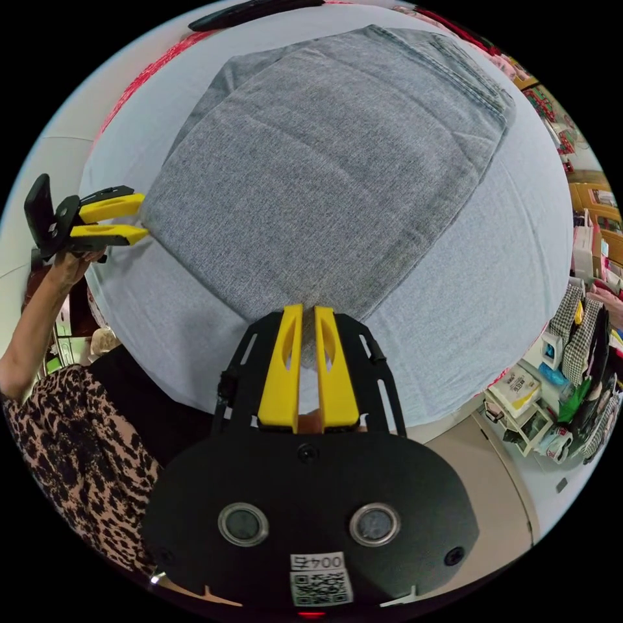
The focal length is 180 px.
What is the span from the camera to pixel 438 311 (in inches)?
7.15

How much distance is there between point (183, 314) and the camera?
0.212 metres

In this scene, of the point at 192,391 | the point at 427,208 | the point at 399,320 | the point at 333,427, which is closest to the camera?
the point at 333,427

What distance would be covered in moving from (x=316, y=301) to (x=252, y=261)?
7.7 cm

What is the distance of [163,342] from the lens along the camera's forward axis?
233mm

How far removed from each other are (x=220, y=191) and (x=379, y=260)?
0.180 m

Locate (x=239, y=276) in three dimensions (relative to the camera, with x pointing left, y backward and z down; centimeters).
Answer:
(7.4, -17.8, -4.2)

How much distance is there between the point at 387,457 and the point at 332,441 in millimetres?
18

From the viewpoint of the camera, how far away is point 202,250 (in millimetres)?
171

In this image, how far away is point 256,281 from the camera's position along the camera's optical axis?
0.179 metres

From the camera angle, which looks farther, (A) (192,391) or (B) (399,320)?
(A) (192,391)

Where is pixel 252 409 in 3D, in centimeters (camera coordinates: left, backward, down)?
(2.2, -6.2, 3.6)

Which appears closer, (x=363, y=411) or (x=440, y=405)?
(x=363, y=411)

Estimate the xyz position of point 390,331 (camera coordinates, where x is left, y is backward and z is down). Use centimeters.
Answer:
(-9.3, -19.4, 1.9)

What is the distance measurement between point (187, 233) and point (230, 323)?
12.0cm

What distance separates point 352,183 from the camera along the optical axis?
0.460 feet

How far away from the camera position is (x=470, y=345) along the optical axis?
0.191 metres

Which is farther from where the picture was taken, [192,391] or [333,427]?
[192,391]

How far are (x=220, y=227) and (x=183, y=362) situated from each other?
0.215 metres

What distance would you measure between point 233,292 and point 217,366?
12.2cm

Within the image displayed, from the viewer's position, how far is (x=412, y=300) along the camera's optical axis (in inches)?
7.08

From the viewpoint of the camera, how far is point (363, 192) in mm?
142

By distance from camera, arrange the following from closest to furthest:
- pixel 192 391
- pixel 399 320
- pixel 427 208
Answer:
pixel 427 208 → pixel 399 320 → pixel 192 391
